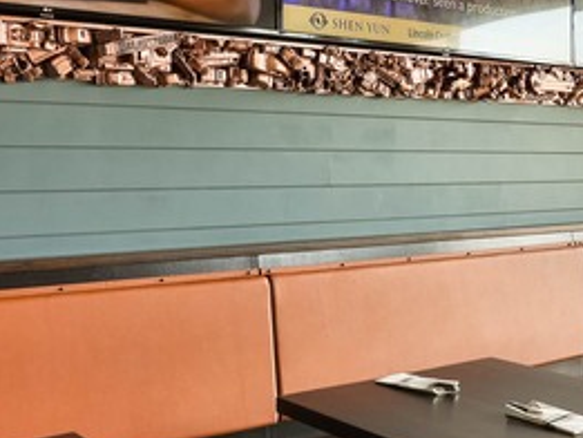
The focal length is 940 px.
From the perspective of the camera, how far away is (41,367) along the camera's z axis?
2859mm

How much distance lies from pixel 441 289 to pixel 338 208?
1.68 feet

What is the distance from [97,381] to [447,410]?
1.08 meters

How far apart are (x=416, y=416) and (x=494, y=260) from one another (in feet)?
5.20

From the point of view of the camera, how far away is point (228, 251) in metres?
3.29

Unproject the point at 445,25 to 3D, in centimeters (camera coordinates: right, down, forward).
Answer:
(64, -81, 386)

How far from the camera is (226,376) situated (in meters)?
3.13

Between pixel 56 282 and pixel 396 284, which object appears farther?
pixel 396 284

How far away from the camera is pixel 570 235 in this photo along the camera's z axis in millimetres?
4240

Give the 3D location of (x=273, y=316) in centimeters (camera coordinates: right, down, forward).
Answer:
(-5, 32, 325)

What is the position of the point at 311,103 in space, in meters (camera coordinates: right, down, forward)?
(0.08, -0.43, 3.51)

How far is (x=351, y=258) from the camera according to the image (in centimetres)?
357

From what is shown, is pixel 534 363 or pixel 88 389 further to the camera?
pixel 534 363

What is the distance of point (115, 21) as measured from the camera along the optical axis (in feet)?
10.0

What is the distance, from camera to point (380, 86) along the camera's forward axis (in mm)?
3647

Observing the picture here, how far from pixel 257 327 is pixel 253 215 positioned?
0.42 m

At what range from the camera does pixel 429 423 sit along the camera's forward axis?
232cm

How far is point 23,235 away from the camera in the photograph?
2.97 meters

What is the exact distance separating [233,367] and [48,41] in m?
1.15

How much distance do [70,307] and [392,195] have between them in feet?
4.47

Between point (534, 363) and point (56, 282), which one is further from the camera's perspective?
point (534, 363)
